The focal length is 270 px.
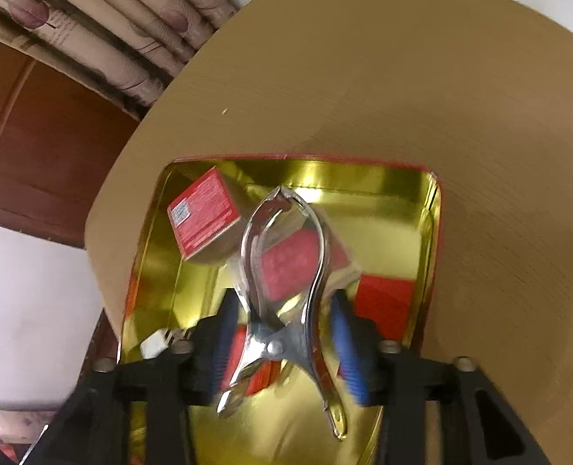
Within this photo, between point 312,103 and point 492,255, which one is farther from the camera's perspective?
point 312,103

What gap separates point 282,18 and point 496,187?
0.302 meters

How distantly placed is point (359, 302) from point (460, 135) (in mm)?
129

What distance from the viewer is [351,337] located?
87mm

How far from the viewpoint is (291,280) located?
0.473 ft

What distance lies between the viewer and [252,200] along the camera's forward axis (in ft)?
0.549

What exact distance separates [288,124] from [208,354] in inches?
7.07

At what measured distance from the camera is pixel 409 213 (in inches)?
5.59

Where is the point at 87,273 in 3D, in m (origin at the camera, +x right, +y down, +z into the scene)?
(-0.884, 0.184, 0.934)

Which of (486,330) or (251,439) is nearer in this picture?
(486,330)

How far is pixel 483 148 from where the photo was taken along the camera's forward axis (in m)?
0.134

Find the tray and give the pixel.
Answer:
[426, 237]

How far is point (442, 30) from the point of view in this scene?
0.162 meters

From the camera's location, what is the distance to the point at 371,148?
16.8 cm

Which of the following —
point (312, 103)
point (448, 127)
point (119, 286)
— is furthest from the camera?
point (119, 286)

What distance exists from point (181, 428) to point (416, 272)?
5.19 inches

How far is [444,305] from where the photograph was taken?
12.8 centimetres

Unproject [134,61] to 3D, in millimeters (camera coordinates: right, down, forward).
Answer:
(-394, -444, 505)

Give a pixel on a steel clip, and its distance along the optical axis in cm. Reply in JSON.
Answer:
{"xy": [286, 279], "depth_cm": 14.6}
